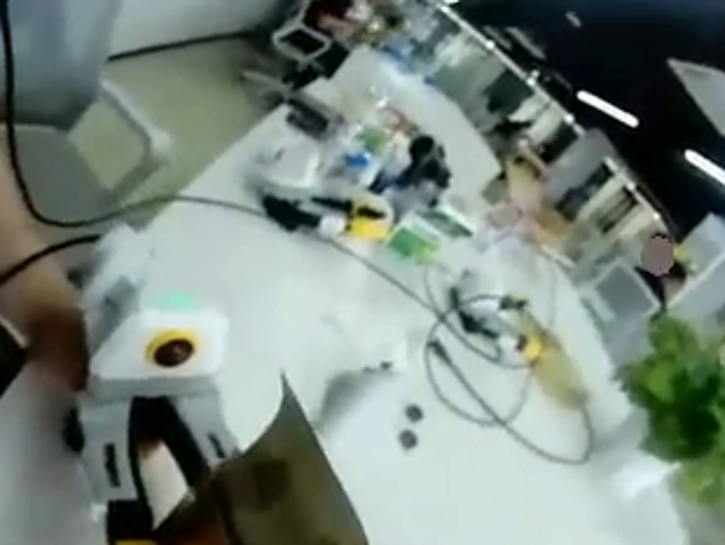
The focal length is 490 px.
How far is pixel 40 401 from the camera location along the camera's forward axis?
282mm

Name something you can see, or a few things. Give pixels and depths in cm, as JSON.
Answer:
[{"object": "white table", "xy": [515, 534], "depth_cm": 50.4}, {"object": "mask", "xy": [281, 511], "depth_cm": 13.3}]

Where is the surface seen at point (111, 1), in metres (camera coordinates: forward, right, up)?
(0.972, -0.603, 0.690)

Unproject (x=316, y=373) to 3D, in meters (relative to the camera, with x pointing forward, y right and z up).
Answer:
(0.499, -0.047, -0.102)

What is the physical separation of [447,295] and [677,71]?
3.981 m

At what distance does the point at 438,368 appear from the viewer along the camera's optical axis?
26.23 inches

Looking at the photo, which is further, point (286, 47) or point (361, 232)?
point (286, 47)

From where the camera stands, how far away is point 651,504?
0.838 meters

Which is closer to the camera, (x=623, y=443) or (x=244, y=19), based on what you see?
(x=623, y=443)

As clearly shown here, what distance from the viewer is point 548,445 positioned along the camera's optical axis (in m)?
0.713

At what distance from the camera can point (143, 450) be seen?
263 mm

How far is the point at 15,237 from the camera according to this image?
0.297 metres

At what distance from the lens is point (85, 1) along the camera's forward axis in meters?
0.911

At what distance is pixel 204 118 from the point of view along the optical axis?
3001mm

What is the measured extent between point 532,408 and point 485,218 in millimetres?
773

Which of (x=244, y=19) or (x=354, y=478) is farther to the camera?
(x=244, y=19)

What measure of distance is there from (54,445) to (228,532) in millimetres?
191

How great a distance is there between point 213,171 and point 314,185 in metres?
0.154
